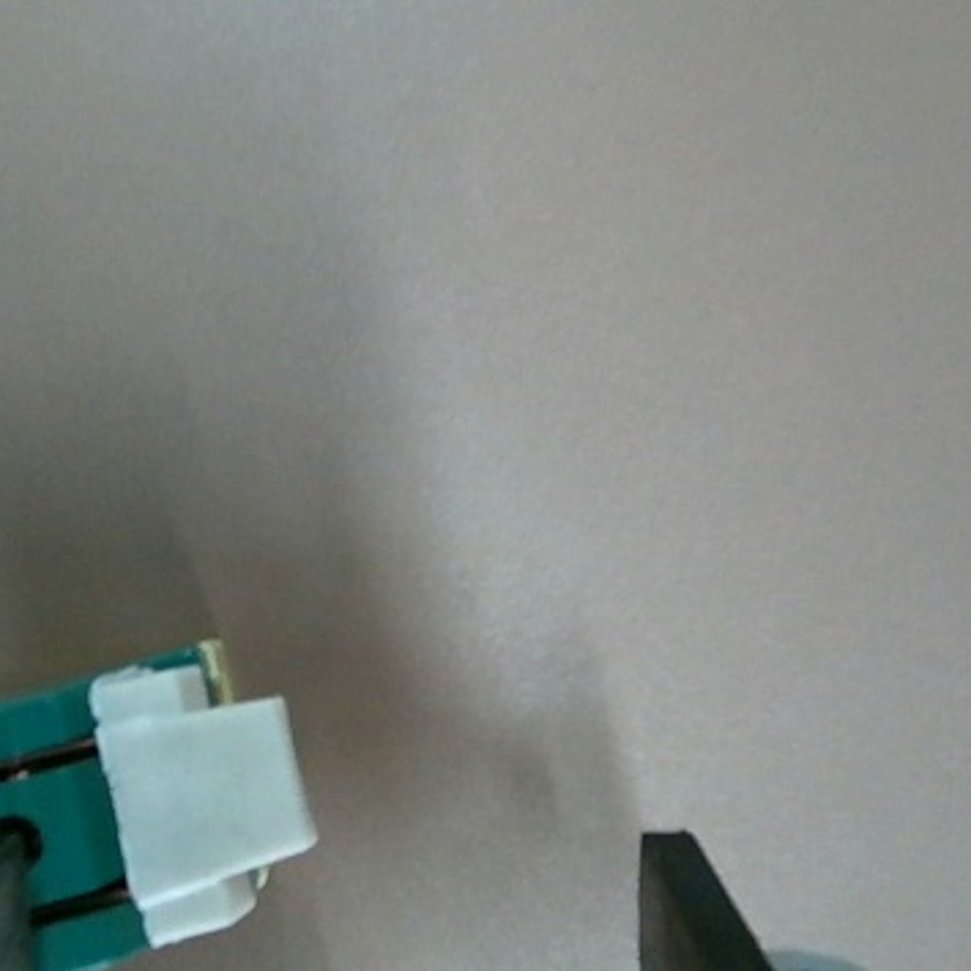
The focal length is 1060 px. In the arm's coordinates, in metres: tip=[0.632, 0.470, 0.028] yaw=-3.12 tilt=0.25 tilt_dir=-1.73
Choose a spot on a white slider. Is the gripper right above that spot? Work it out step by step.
White slider: at (201, 808)
Where the gripper would land: (331, 829)
Gap right in the image ~ -0.018 m
Gap up in the image ~ 0.012 m
Image right, in the arm's axes = (cos(yaw), sin(yaw)) = (cos(-3.12), sin(-3.12)) = (-1.000, -0.022)
Image up, in the arm's axes = (-sin(yaw), cos(yaw)) = (0.022, -1.000)
Move = gap right * image right + gap up * image up = -0.018 * (-1.000, -0.022) + 0.012 * (0.022, -1.000) = (0.018, -0.012) m
Goal = tip + move = (0.632, 0.470) + (0.018, -0.012) = (0.650, 0.458) m
Length of the move = sqrt(0.018**2 + (-0.012)**2) = 0.022 m
Lined up (within 0.02 m)? 0.022 >= 0.02, so no
